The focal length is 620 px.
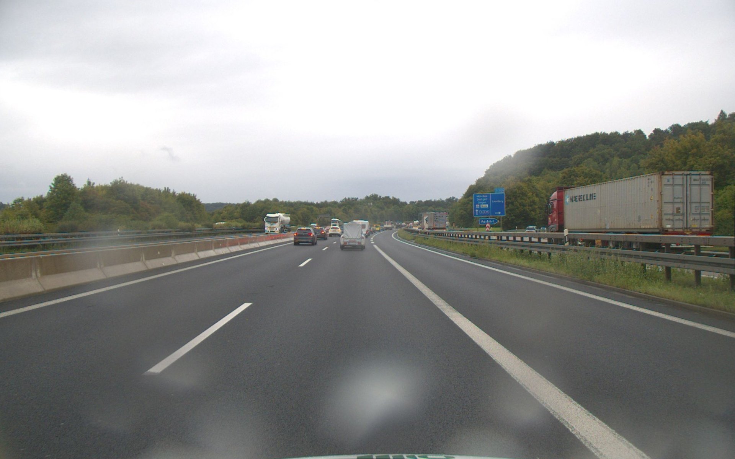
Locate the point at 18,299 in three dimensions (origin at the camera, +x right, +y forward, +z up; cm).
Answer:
(-724, 1261, -143)

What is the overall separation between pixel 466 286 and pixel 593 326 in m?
6.90

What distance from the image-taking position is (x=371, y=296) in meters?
13.8

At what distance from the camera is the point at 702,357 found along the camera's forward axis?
7543 millimetres

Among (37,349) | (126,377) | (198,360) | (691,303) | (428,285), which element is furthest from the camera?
(428,285)

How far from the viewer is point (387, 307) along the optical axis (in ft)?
39.5

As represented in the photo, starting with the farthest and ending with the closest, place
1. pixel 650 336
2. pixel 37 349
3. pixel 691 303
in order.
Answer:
pixel 691 303 → pixel 650 336 → pixel 37 349

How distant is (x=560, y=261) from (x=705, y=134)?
37.8 meters

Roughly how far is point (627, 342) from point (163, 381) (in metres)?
5.99

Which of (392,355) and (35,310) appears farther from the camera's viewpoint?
(35,310)

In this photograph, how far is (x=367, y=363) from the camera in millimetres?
7012

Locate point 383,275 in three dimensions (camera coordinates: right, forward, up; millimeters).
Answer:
(325, 20155, -1545)

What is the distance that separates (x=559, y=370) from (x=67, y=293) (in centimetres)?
1176

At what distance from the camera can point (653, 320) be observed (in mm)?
10745

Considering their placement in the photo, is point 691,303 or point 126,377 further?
point 691,303

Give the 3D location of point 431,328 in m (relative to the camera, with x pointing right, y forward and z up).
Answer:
(0.89, 9.56, -1.51)

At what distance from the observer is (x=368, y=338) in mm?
8626

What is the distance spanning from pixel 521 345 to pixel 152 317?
615cm

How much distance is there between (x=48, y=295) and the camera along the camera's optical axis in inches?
531

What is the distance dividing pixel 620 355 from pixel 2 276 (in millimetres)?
11643

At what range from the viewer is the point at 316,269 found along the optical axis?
2254cm

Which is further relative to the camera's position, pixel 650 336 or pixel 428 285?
pixel 428 285

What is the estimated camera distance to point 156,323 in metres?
9.86
